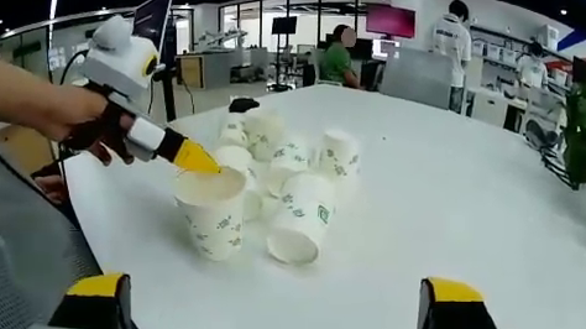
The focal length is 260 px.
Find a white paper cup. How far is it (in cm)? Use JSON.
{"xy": [301, 220], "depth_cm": 24.0}
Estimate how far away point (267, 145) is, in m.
0.46
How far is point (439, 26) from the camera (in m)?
1.83
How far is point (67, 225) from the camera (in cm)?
27.6
